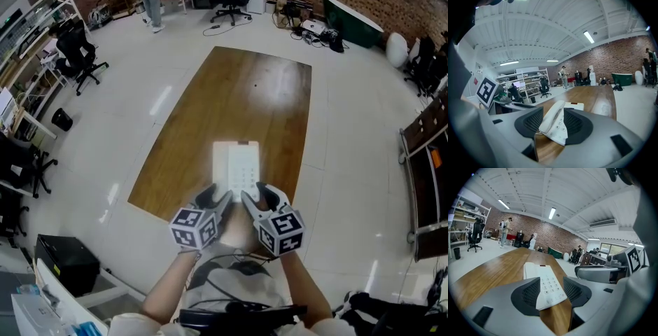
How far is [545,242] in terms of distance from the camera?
3505mm

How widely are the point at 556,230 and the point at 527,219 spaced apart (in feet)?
7.281

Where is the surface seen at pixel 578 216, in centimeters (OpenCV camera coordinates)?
(130.9, -177.7, 207.0)

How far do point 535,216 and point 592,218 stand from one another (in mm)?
3455

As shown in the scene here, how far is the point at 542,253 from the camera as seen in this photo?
2.905 ft

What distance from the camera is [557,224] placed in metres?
3.404

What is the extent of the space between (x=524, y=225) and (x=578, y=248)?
483.0 centimetres

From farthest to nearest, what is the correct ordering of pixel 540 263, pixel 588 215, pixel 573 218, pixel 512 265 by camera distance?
1. pixel 573 218
2. pixel 588 215
3. pixel 540 263
4. pixel 512 265

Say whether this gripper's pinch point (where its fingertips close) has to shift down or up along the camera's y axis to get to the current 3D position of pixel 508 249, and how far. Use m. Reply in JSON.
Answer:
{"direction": "up", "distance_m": 0.120}

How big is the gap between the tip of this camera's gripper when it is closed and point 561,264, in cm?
273.1

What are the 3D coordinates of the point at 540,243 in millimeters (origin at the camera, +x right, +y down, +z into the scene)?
(-897, -496, 3441)

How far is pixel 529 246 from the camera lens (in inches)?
102.40

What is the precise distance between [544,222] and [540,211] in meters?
0.788

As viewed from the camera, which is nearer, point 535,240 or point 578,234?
point 535,240

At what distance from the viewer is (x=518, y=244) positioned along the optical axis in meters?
2.763

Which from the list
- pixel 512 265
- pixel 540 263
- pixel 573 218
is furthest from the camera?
pixel 573 218

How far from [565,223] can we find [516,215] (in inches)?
141.02

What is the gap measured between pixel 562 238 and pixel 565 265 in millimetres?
2098

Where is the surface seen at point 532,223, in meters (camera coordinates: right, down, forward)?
(-1.382, -1.956, 3.050)

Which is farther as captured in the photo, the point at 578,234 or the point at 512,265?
the point at 578,234

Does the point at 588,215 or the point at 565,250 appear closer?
the point at 588,215

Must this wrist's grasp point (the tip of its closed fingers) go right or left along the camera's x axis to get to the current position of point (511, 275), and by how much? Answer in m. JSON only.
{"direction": "left", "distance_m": 0.233}

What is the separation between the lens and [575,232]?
12.453 ft

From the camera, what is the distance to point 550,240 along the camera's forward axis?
3558 millimetres

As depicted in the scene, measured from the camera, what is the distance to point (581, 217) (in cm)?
206.4

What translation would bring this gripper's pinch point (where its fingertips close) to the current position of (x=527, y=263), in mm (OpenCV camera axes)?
(-128, 11, 112)

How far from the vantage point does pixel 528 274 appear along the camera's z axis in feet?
0.539
